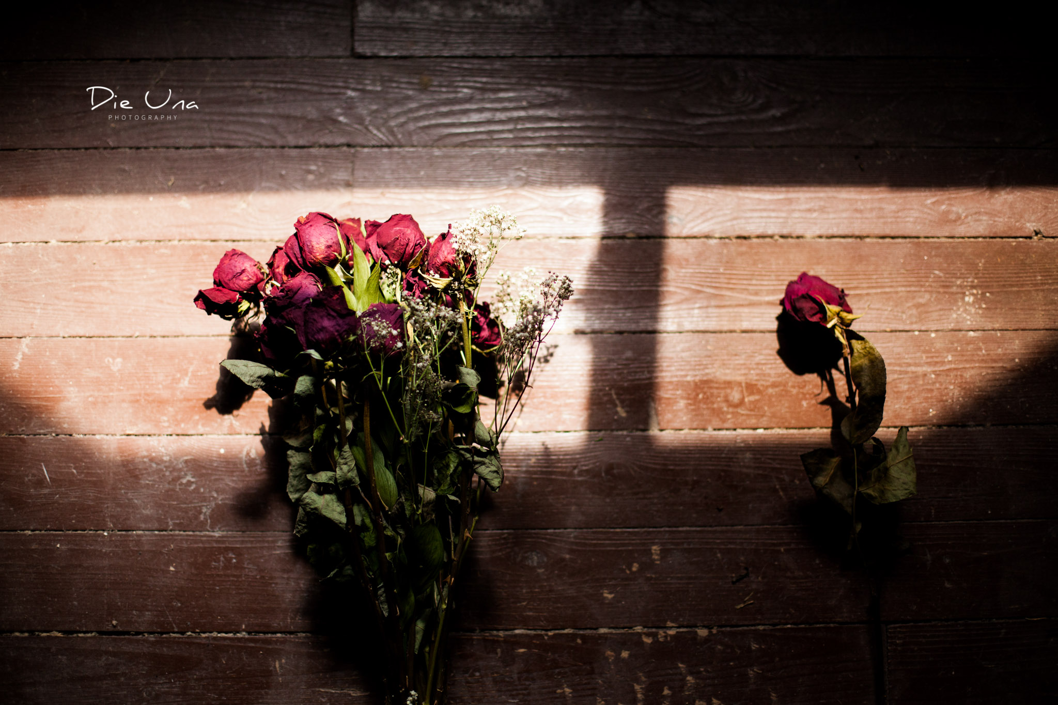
Real size comparison: the wilted rose bud at [812, 299] versus the green rose leaf at [865, 390]. Which is bigger? -> The bigger one is the green rose leaf.
How far is the green rose leaf at [865, 390] from me, looking through this camera? Use mm. A rough figure will do. -> 500mm or so.
Quick one: depth of the wilted rose bud at [812, 299]? Use mm. A rough figure will do. -> 519mm, roughly.
